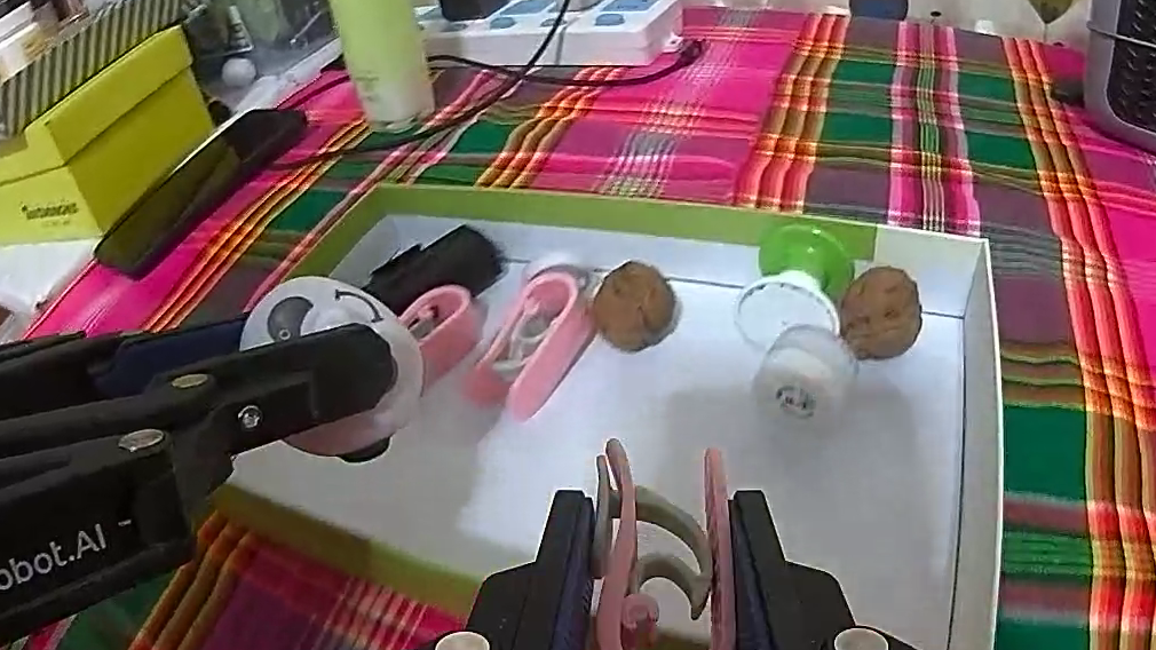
If I flick the white round gadget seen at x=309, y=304 sideways toward whichever left-or-right border of the image is closest, does it go right or left?
=> left
Which would a lidar pulse from the camera bounce back from sooner: the white round gadget or the pink clip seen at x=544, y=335?
=> the white round gadget
Suppose the frame were flipped horizontally; would the pink clip then be leftward of the white round gadget?
=> yes
Suppose we store range-from-camera for the pink clip and the white round gadget. Which gets the minimum of the two ranges, the white round gadget or the pink clip?
=> the white round gadget
Splitting the photo down the middle, which half would be wrong to throw away if the part of the tray seen at x=887, y=496 is needed, left or right?
=> right
